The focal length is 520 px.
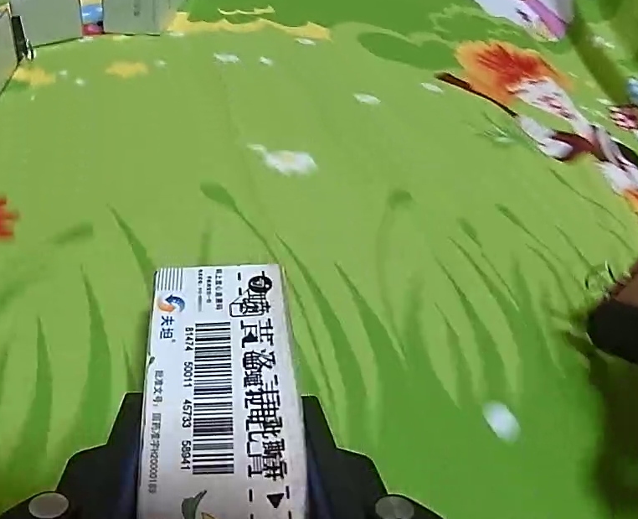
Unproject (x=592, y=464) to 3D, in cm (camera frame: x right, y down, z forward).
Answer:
(9.1, 6.3, 14.0)

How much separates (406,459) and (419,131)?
0.538 feet

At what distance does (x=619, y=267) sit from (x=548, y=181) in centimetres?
5.7

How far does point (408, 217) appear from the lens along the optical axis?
19.7 cm

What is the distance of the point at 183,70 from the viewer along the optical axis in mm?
245

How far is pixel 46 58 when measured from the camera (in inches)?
9.30

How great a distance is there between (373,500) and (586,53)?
0.425 meters

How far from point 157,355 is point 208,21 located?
251 millimetres

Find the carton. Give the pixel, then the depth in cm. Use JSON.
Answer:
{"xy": [223, 416], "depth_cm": 10.1}

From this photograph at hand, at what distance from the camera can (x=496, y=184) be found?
22.8cm

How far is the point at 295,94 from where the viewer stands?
245mm

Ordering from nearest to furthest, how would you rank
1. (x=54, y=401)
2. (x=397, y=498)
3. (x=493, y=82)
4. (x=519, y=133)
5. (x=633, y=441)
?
(x=397, y=498) → (x=54, y=401) → (x=633, y=441) → (x=519, y=133) → (x=493, y=82)

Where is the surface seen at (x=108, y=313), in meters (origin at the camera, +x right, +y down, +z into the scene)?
(-0.061, 0.016, 0.141)

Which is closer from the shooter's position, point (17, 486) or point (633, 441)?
point (17, 486)

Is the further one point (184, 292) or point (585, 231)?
point (585, 231)

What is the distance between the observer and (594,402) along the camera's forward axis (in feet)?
0.514

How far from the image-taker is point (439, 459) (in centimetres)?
13.3

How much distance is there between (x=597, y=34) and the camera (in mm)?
364
